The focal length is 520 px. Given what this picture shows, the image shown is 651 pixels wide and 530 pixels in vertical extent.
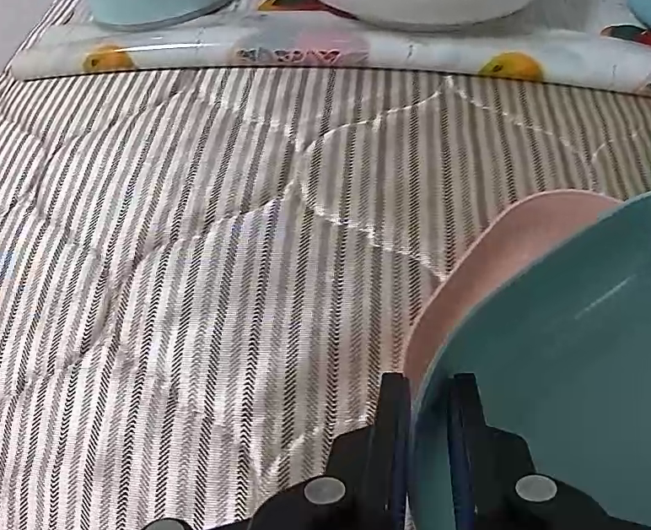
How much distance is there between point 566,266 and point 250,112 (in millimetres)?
198

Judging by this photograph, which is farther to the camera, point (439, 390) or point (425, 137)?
point (425, 137)

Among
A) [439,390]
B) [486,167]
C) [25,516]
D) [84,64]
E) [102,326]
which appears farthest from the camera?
[84,64]

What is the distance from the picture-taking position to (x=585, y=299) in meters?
0.131

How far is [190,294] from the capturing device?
0.216 metres

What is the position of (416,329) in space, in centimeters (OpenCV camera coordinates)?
(3.1, 2.2, 17.2)

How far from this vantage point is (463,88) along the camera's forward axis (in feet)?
0.898

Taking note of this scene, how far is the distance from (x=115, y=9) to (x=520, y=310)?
12.98 inches

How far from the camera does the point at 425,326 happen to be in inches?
6.89

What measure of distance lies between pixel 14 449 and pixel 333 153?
204mm

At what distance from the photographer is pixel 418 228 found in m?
0.227

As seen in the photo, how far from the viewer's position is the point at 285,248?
0.226 metres

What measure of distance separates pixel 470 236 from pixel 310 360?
89mm

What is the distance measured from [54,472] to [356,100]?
0.765ft

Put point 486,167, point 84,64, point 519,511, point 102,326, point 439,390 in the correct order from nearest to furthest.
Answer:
point 519,511
point 439,390
point 102,326
point 486,167
point 84,64

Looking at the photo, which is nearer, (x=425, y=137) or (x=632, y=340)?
(x=632, y=340)

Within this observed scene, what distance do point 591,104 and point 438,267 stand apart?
15.2 centimetres

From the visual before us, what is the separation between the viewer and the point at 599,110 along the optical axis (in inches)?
10.35

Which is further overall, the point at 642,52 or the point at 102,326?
the point at 642,52

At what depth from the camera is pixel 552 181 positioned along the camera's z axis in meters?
0.237

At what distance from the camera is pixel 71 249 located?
23.4 cm

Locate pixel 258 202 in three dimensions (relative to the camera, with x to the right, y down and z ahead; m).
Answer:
(-0.032, -0.028, 0.239)

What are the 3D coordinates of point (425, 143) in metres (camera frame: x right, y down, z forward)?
(0.049, -0.062, 0.253)
